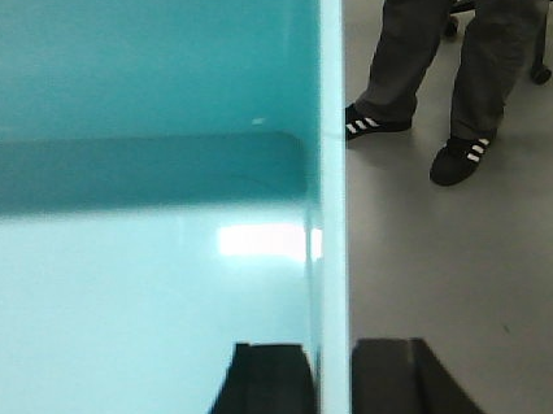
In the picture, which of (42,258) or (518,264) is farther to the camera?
(518,264)

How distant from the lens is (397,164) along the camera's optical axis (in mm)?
1725

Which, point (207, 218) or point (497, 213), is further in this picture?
point (497, 213)

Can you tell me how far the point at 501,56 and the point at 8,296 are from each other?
138.7 centimetres

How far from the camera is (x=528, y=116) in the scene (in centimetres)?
178.8

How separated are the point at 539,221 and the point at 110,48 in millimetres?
1467

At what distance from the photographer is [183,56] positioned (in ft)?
0.868

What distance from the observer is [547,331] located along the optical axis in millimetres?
1352

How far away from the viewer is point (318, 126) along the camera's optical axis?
0.139 metres

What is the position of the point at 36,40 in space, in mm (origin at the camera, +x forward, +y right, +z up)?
(258, -92, 64)

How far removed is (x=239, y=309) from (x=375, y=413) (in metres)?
0.150

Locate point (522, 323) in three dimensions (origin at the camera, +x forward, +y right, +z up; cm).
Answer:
(137.1, 53.7, -25.6)

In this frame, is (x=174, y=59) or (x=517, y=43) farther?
(x=517, y=43)

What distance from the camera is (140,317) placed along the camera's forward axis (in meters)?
0.240

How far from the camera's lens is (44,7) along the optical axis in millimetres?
247

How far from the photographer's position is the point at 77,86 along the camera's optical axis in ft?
0.893

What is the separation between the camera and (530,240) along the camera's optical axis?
4.946ft

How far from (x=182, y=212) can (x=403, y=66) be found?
1452 millimetres

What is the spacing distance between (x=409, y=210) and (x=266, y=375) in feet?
5.083

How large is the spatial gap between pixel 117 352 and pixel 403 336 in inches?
47.84

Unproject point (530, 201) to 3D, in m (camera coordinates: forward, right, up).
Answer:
(1.586, 0.642, 0.013)
